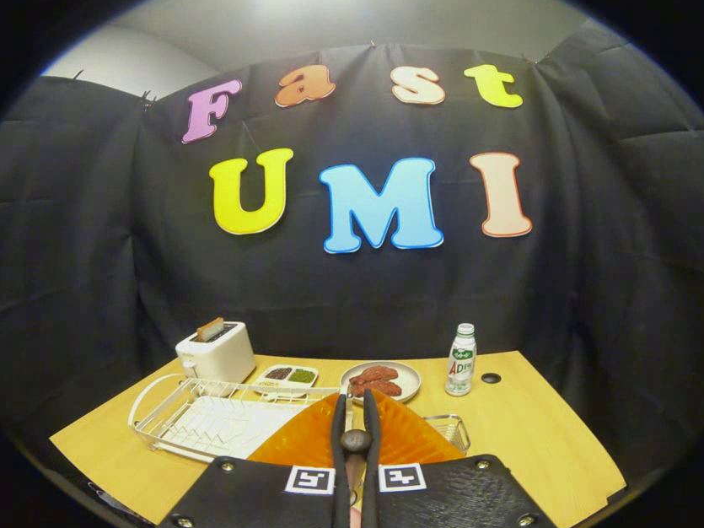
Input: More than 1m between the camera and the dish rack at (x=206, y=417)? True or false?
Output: False.
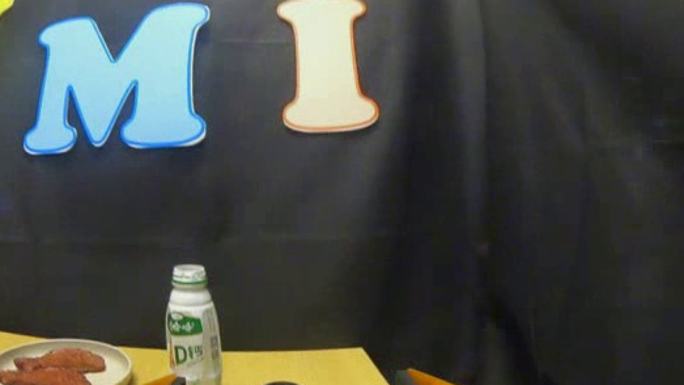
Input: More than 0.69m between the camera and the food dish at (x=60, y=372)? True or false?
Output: False.
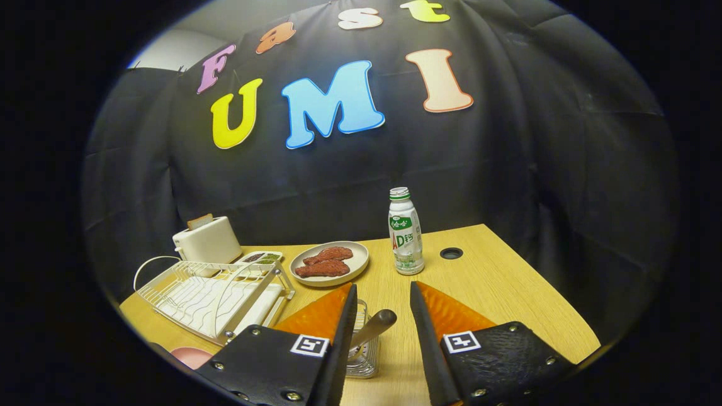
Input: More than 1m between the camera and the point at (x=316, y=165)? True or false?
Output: False.
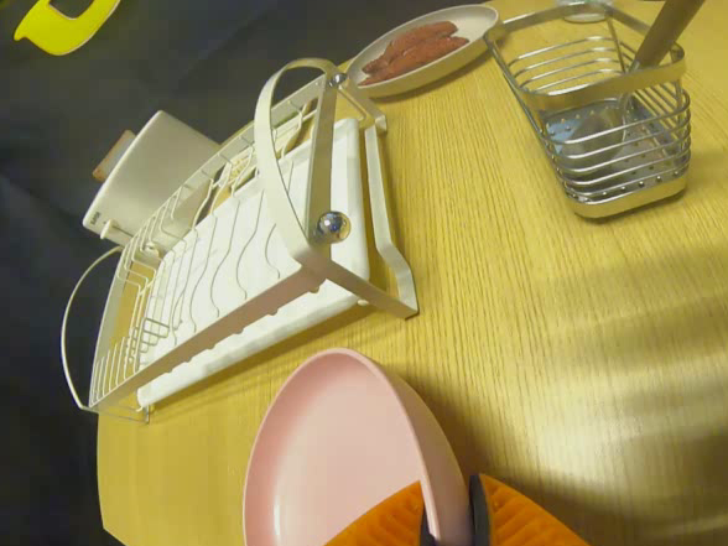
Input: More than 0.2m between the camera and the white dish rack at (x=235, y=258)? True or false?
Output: True.
